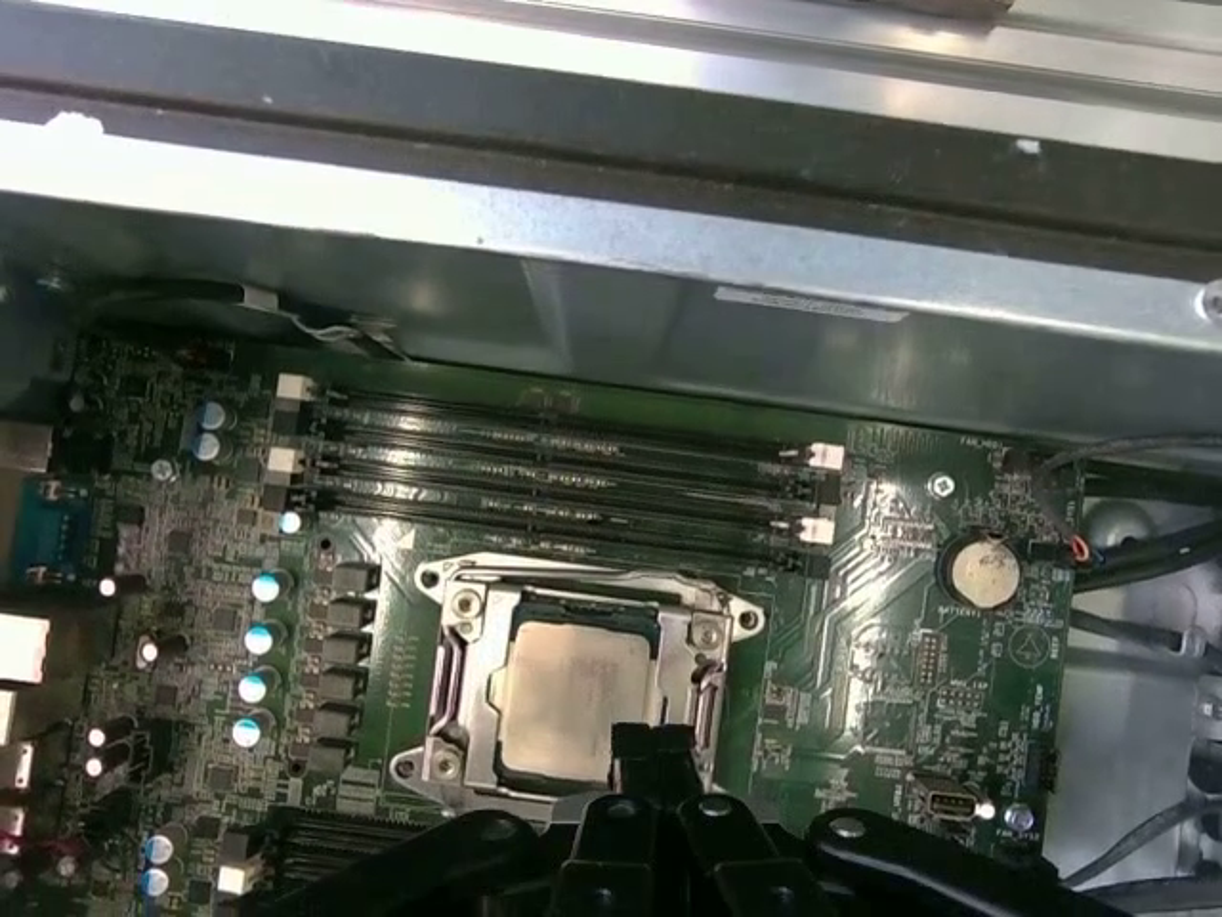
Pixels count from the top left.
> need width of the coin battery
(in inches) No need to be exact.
1
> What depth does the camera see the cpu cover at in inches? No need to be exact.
9
